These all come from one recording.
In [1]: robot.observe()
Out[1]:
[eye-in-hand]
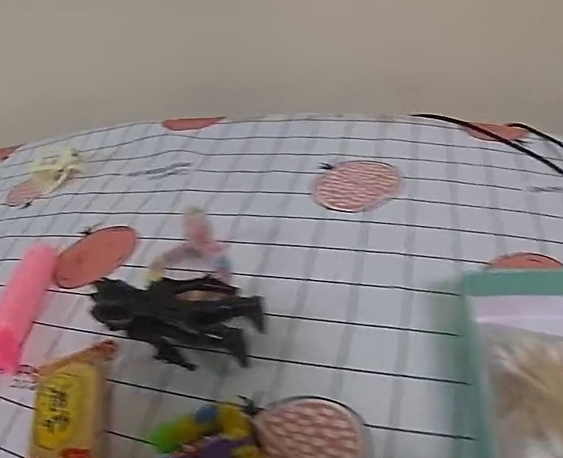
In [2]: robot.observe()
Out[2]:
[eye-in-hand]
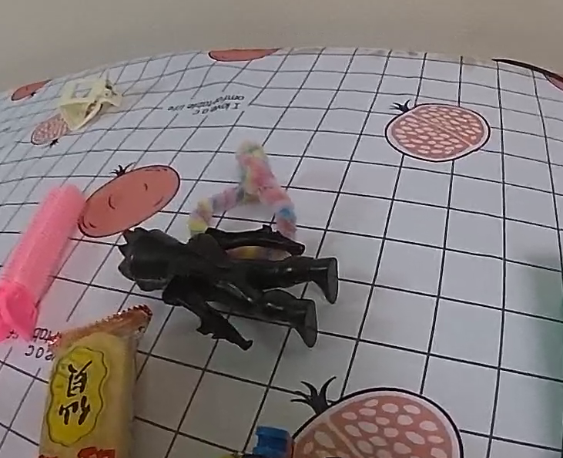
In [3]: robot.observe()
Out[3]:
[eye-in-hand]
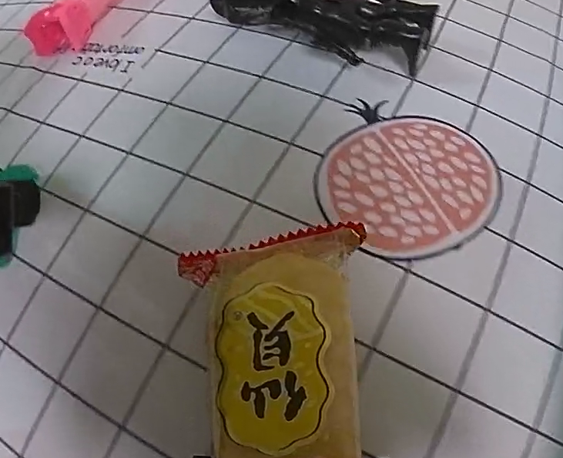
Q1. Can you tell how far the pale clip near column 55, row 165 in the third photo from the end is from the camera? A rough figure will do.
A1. 17 in.

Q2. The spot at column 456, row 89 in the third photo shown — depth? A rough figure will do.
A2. 8 in.

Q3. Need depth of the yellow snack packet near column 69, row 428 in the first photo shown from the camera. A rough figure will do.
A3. 7 in.

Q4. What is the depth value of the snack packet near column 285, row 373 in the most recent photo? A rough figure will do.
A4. 4 in.

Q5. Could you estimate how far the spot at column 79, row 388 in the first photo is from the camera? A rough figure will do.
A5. 8 in.

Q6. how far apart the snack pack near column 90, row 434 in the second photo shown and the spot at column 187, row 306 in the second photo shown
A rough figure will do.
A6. 3 in.

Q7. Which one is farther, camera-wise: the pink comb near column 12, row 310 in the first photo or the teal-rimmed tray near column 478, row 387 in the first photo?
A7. The pink comb.

